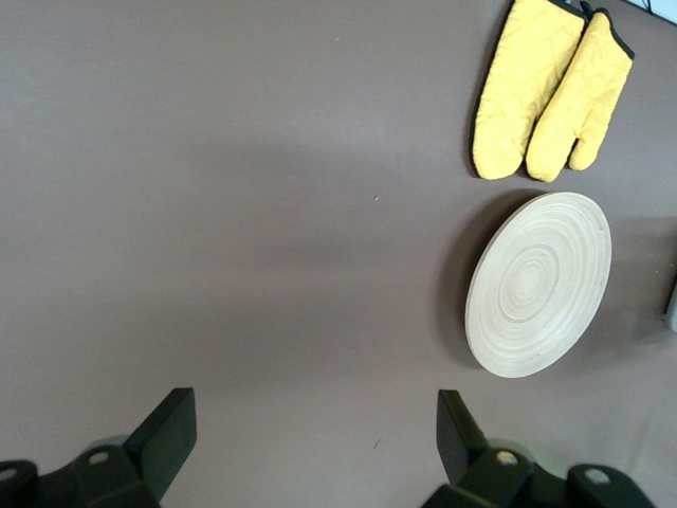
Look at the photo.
(1) Please report the distance between the lens and the point at (x=374, y=351).
Solution: 56.9 cm.
(2) How much distance separates the camera from the point at (x=438, y=320)?
Solution: 60.5 cm.
(3) Tell me if the point at (x=515, y=173) is nearer to the camera than 130 cm.
Solution: Yes.
(4) Depth of the point at (x=308, y=470) from the viewer?
Solution: 57.9 cm.
(5) What's the distance between the point at (x=374, y=351) and the point at (x=308, y=470)?
Solution: 19.5 cm.
(6) How far does the camera sit from the point at (x=487, y=147)?
Solution: 53.1 cm.
